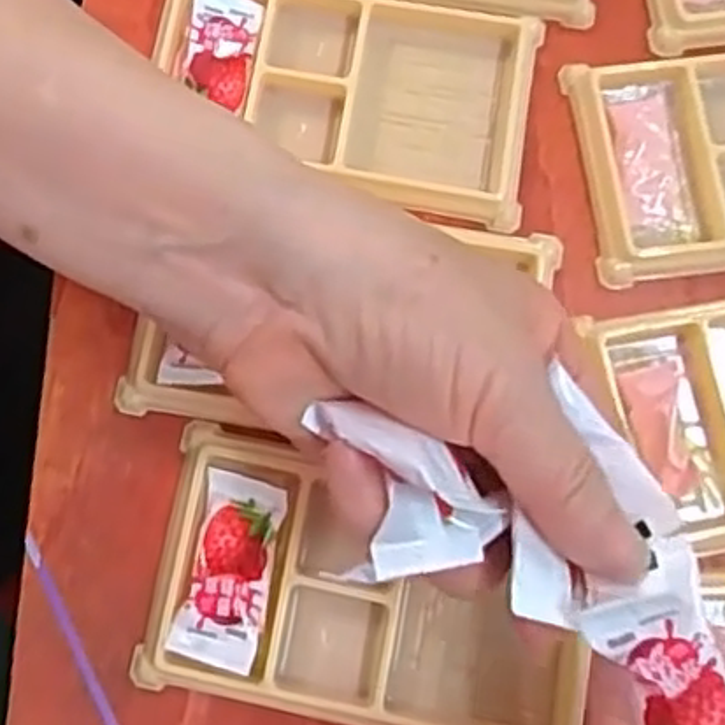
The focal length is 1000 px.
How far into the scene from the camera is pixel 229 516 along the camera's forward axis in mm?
327

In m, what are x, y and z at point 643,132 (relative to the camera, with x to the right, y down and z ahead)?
(0.098, -0.082, 0.352)

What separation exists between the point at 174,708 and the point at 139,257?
0.15 metres

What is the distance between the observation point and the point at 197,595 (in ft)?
1.04

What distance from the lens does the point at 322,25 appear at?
0.35 m

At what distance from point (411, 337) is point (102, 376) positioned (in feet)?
0.45

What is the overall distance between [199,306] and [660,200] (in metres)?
0.18

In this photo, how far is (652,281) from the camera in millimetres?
351

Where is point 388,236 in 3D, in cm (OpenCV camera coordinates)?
(0.6, -3.2, 24.5)

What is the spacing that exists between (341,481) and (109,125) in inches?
4.26

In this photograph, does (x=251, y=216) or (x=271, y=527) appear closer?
(x=251, y=216)

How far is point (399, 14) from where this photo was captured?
0.35m

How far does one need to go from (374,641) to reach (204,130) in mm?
173

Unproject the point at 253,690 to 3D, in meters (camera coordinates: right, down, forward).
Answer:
(-0.034, 0.097, 0.320)

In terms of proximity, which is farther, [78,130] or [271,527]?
[271,527]

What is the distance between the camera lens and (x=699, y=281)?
13.82 inches

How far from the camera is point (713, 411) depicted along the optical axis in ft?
1.11

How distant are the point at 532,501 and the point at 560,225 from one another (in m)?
0.12

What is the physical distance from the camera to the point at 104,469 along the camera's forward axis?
0.33m

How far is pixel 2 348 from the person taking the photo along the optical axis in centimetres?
54.2
